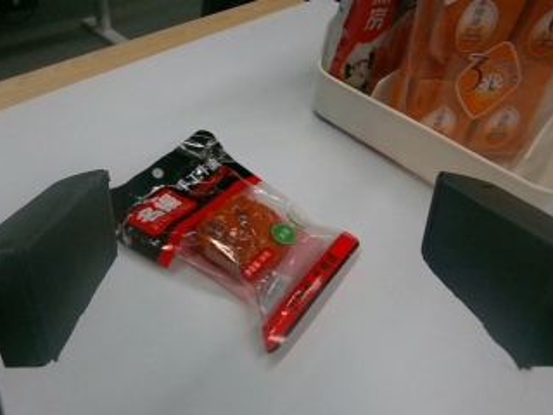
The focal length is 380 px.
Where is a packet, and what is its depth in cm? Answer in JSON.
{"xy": [199, 213], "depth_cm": 25.4}
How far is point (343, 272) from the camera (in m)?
0.261
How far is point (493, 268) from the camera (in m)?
0.077
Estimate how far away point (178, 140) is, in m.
0.329
